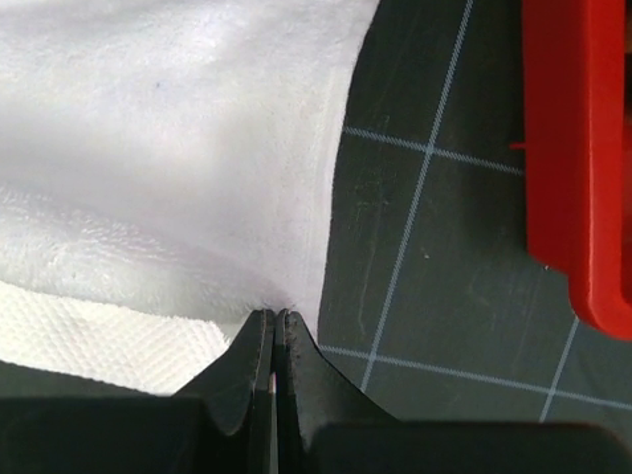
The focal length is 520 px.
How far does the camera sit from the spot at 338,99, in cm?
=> I'd estimate 21.2 centimeters.
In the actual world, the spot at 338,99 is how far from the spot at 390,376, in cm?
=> About 14.6 centimeters.
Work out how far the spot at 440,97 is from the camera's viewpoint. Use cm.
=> Roughly 25.4 centimeters.
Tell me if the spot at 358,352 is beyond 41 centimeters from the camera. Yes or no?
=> no
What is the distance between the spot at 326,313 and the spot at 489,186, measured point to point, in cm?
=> Best guess: 10.3 centimeters.
